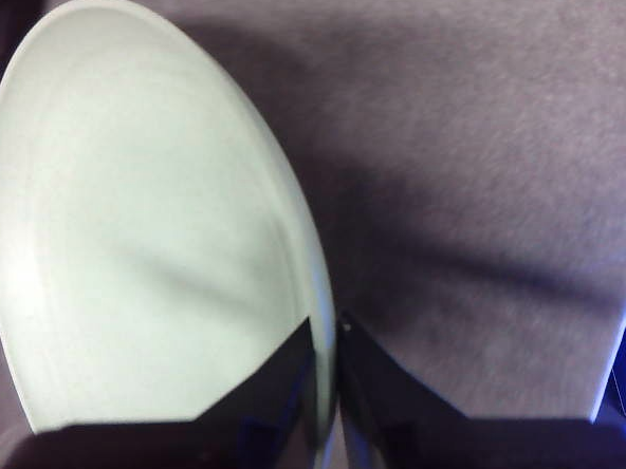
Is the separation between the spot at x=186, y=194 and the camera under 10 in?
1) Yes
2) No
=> 1
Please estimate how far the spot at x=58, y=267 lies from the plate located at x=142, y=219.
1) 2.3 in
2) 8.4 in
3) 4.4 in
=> 1
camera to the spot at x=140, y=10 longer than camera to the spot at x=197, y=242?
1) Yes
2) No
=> 2
